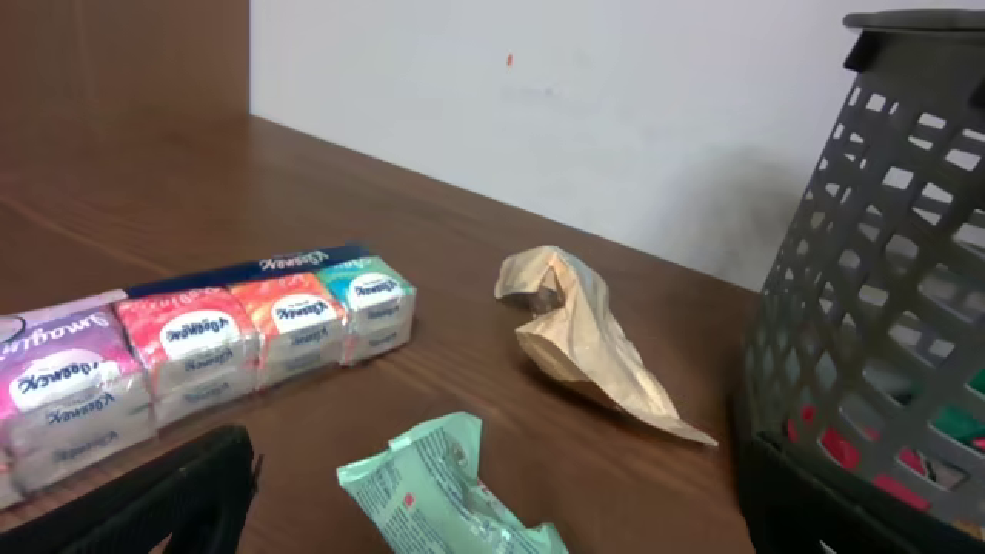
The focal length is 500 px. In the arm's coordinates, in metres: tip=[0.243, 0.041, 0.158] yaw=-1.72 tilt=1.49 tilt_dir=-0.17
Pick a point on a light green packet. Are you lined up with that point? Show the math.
Light green packet: at (416, 487)
Going straight down, the gripper lands: below the picture
Gap right in the picture ≈ -0.005 m
Gap up in the picture ≈ 0.087 m
Picture right, in the arm's axes = (cos(yaw), sin(yaw)) = (cos(-1.72), sin(-1.72)) = (-0.149, -0.989)
Picture up, in the arm's axes = (-sin(yaw), cos(yaw)) = (0.989, -0.149)
Move = gap right × picture right + gap up × picture up = -0.005 × (-0.149, -0.989) + 0.087 × (0.989, -0.149) = (0.087, -0.008) m
New position = tip + move = (0.243, 0.041) + (0.087, -0.008) = (0.330, 0.033) m
Length of the move = √(0.087² + (-0.008)²) = 0.087 m
Lined up (within 0.02 m)? 0.087 ≥ 0.02, so no
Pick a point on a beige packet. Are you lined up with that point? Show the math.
Beige packet: at (576, 343)
Going straight down, the gripper lands: below the picture
Gap right in the picture ≈ 0.086 m
Gap up in the picture ≈ 0.207 m
Picture right, in the arm's axes = (cos(yaw), sin(yaw)) = (cos(-1.72), sin(-1.72)) = (-0.149, -0.989)
Picture up, in the arm's axes = (-sin(yaw), cos(yaw)) = (0.989, -0.149)
Move = gap right × picture right + gap up × picture up = 0.086 × (-0.149, -0.989) + 0.207 × (0.989, -0.149) = (0.192, -0.116) m
New position = tip + move = (0.243, 0.041) + (0.192, -0.116) = (0.435, -0.075) m
Length of the move = √(0.192² + (-0.116)²) = 0.224 m
Lined up (within 0.02 m)? 0.224 ≥ 0.02, so no
